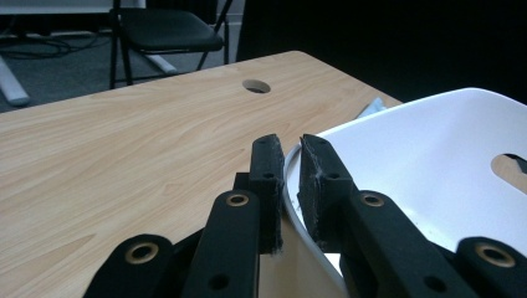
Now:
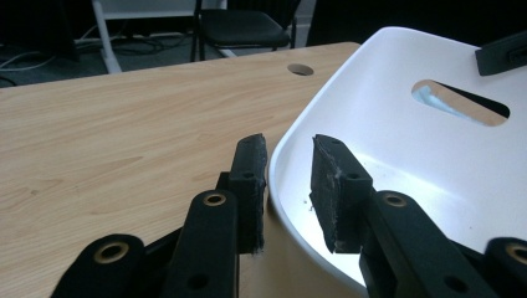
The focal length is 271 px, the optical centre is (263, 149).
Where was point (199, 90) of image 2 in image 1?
[149, 122]
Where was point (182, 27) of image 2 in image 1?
[92, 26]
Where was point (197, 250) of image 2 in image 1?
on the gripper
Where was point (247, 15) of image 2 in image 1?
[174, 15]
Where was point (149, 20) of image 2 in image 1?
[48, 16]
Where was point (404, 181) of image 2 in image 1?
hidden
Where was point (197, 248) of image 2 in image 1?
on the gripper
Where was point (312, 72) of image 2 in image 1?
[269, 89]
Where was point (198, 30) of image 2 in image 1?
[119, 33]
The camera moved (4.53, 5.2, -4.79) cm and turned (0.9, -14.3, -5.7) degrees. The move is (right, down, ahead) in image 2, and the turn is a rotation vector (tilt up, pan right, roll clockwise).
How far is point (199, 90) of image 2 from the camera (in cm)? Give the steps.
Match in image 1: (149, 122)
Lens distortion: small
With the camera's turn undone = (149, 122) rotated by (-0.9, 14.3, 5.7) degrees = (225, 121)
Disparity in y = 121 - 90 = 31 px
Pixels from centre = 121 - 149 = -28 px
Depth = (focal length · move down - pixels from centre · move ahead) / disparity = (271 · 5.2 - (-28) · (-4.79)) / 31 = (1409.2 - 134.12) / 31 = 1275.08 / 31 = 41.1 cm
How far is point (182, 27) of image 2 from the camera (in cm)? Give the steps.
Match in image 1: (92, 26)
Lens distortion: small
With the camera's turn undone = (92, 26) rotated by (-0.9, 14.3, 5.7) degrees = (187, 32)
Disparity in x = 187 - 182 = 5 px, too small to triangulate
Depth by eye ≈ 197.7 cm
